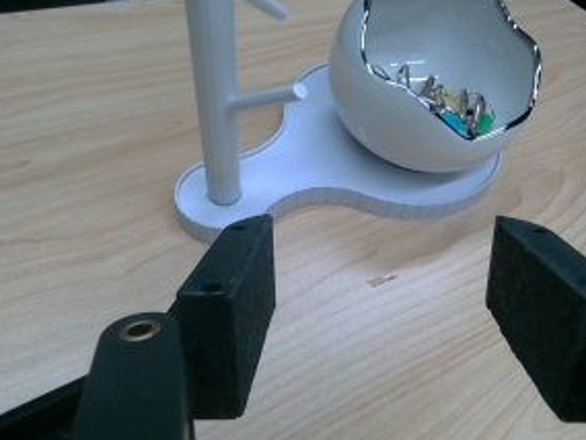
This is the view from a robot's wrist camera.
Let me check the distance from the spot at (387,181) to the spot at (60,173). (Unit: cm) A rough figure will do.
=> My estimate is 21 centimetres.
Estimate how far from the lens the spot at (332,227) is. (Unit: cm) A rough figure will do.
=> It's about 29 centimetres away.
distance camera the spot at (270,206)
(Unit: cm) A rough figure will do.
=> Looks like 27 centimetres.
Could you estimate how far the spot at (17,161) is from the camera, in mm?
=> Approximately 297 millimetres.
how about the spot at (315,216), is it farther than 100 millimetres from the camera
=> Yes
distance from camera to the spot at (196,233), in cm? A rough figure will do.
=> Somewhere near 27 centimetres.
